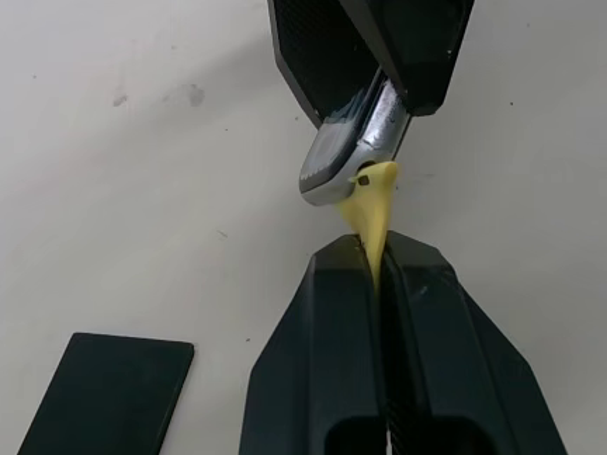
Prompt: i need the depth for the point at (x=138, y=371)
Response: 201 mm.

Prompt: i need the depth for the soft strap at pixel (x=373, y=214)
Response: 92 mm.

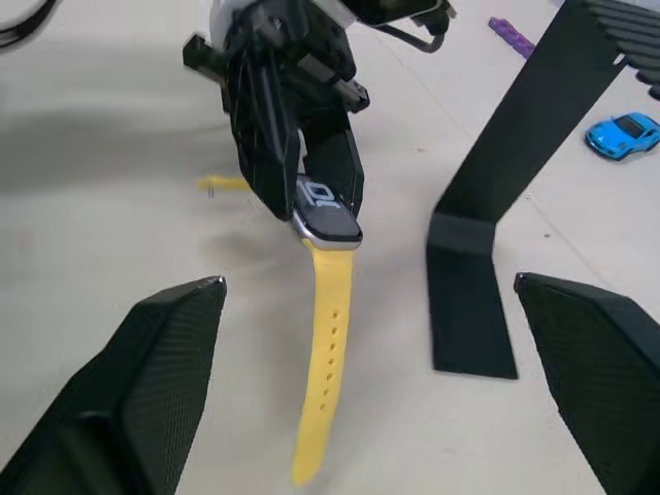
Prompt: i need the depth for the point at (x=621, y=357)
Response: 65 mm.

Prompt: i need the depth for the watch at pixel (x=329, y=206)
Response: 166 mm.

